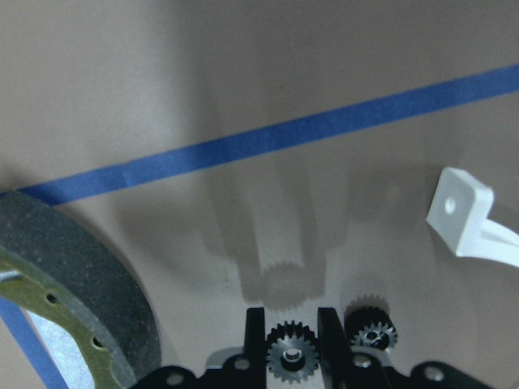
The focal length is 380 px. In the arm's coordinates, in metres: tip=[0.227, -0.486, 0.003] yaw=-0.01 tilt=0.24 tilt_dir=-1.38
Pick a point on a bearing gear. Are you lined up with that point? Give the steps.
Bearing gear: pixel (293, 356)
Spot straight below the gripper: (290, 330)
Gap right in the picture ≈ 0.000 m
Gap up in the picture ≈ -0.003 m
Picture right, in the arm's axes = (cos(yaw), sin(yaw)) = (cos(-0.01), sin(-0.01)) = (1.000, -0.010)
Picture up, in the arm's axes = (-sin(yaw), cos(yaw)) = (0.010, 1.000)
Move = gap right · picture right + gap up · picture up = 0.000 · (1.000, -0.010) + (-0.003) · (0.010, 1.000) = (0.000, -0.003) m
New position = tip + move = (0.227, -0.486) + (0.000, -0.003) = (0.227, -0.489) m
Distance to move = √(0.000² + (-0.003)²) = 0.003 m
Lined up (within 0.02 m)? 0.003 < 0.02, so yes
